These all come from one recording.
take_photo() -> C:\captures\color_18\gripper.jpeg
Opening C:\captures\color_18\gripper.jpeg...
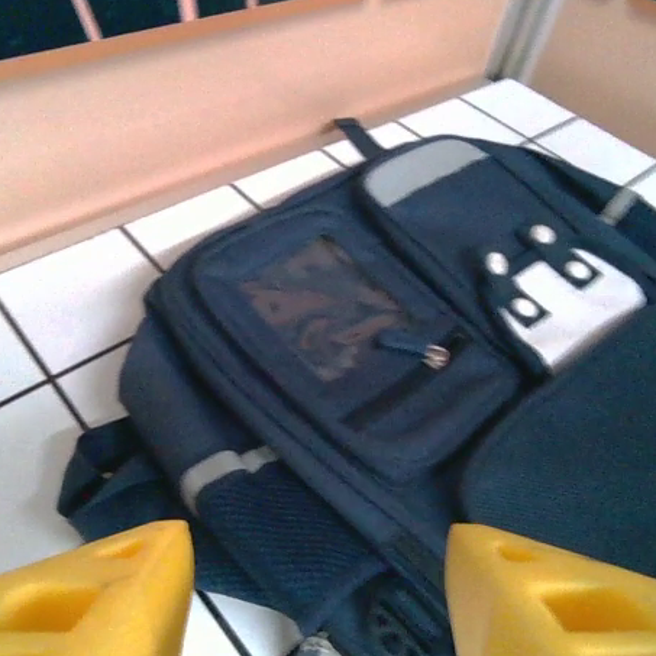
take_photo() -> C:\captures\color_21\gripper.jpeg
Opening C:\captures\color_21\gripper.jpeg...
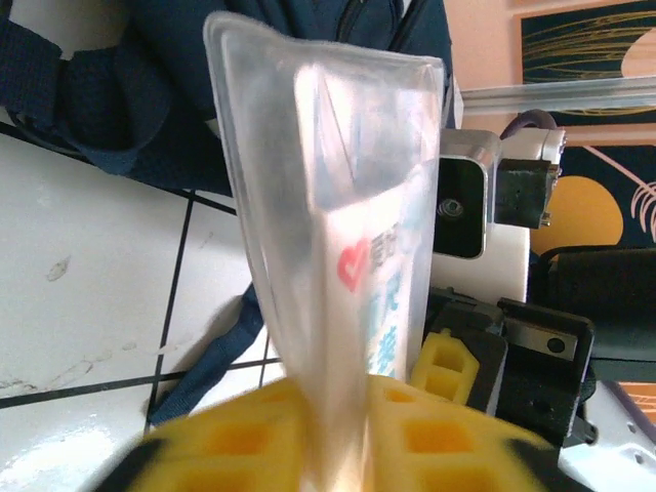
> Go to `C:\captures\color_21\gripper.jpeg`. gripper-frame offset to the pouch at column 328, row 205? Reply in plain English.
That's 1 mm to the left, 44 mm up and 7 mm forward.
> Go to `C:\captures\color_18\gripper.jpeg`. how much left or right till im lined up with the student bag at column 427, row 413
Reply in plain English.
Something like 56 mm to the right.
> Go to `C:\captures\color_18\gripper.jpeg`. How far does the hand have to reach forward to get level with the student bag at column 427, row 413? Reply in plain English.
Approximately 168 mm.
